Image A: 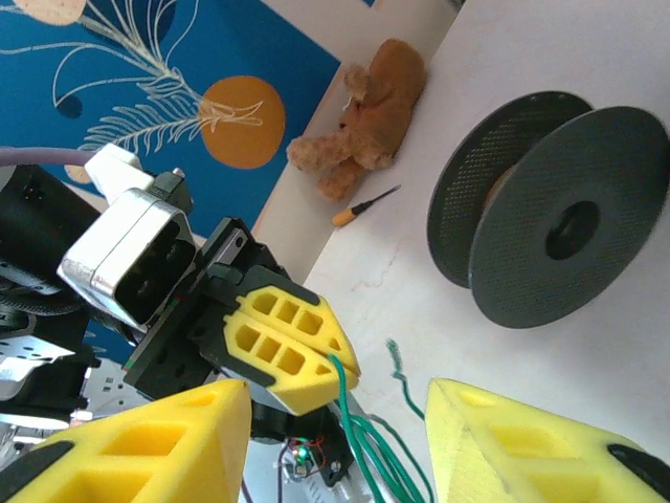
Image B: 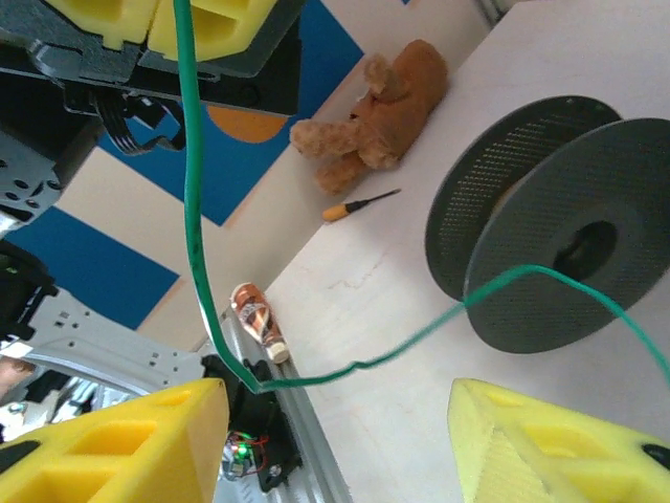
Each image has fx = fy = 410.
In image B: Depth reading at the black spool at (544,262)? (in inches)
Approx. 11.5 inches
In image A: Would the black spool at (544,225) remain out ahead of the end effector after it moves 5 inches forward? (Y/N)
Y
